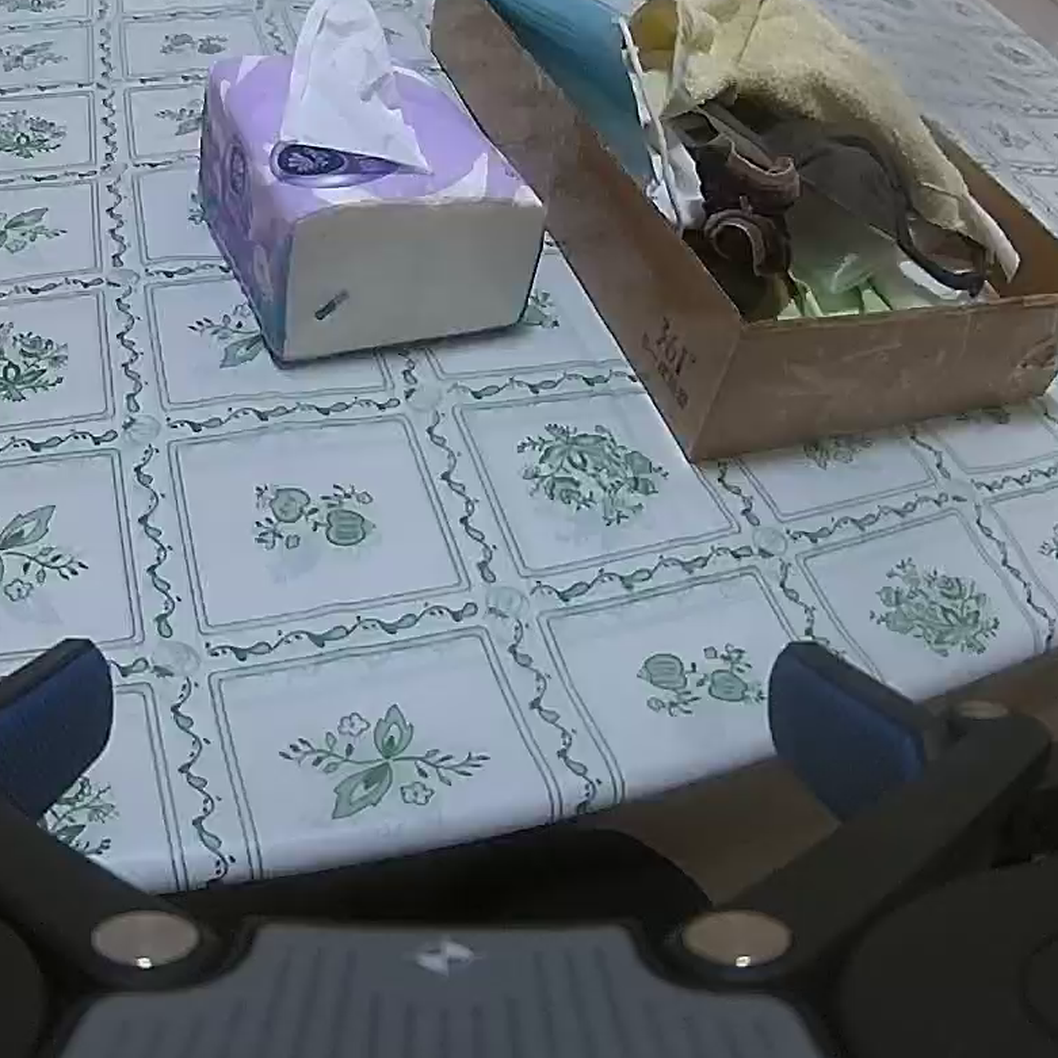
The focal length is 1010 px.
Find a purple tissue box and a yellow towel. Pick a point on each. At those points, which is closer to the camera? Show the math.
Purple tissue box: at (362, 212), depth: about 33.0 cm
Yellow towel: at (809, 49), depth: about 46.0 cm
Compare the depths: 33.0 < 46.0
Closer: purple tissue box
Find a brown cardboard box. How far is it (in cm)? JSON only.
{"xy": [755, 361], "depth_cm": 33.3}
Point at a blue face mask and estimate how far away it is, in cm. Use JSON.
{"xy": [552, 22], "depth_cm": 43.4}
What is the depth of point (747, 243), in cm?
40.4
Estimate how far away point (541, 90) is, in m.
0.432
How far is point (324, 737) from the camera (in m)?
0.266
